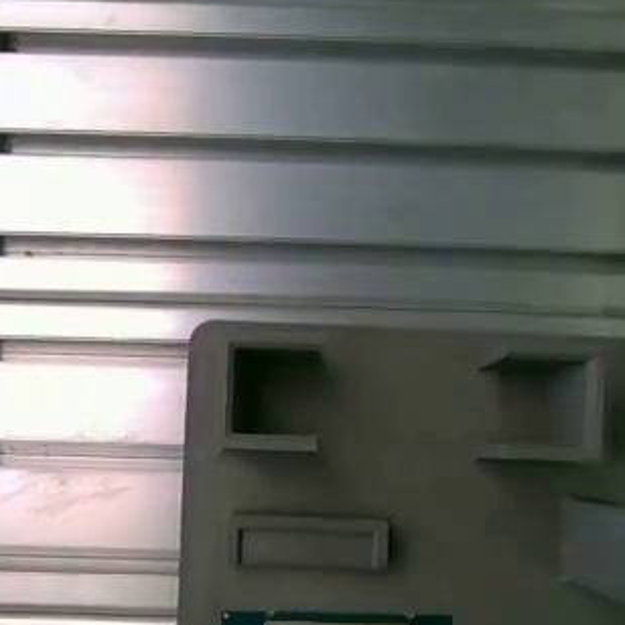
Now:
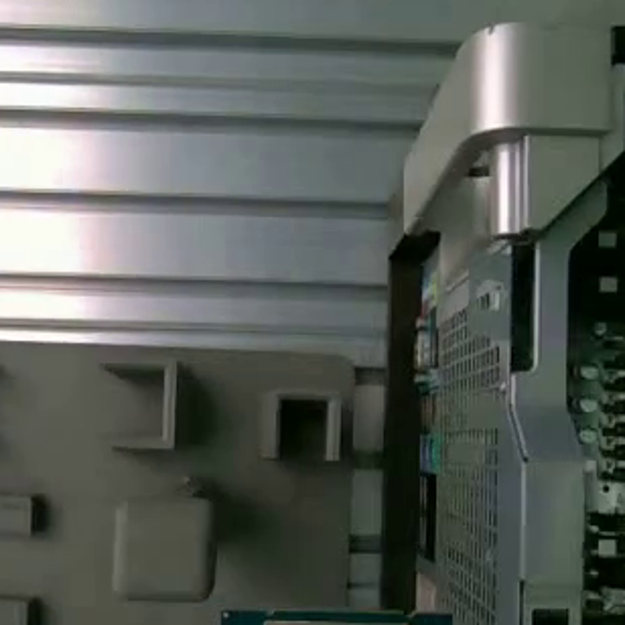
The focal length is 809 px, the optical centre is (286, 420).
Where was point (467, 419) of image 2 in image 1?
out of view
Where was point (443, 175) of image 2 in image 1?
out of view
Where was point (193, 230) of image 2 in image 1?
[559, 191]
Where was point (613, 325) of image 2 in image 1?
out of view
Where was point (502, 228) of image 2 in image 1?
out of view
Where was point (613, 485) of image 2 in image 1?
out of view
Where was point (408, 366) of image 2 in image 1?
out of view
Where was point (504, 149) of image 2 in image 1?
out of view
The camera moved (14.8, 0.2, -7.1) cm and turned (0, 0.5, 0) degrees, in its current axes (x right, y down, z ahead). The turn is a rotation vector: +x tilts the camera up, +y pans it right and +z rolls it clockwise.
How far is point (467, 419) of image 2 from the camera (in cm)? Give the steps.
In image 1: out of view, so can't triangulate
Estimated depth ~ 28.1 cm
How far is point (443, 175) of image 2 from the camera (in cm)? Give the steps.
In image 1: out of view, so can't triangulate
Estimated depth ~ 26.0 cm
